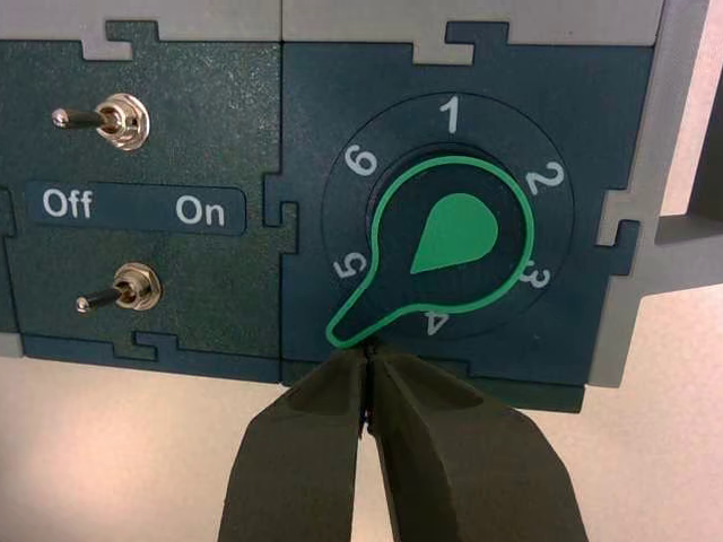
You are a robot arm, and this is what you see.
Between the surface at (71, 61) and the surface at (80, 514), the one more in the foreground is the surface at (71, 61).
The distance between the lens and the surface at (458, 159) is 118 mm.
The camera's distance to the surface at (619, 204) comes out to 138 mm.
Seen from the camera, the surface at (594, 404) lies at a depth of 251 mm.
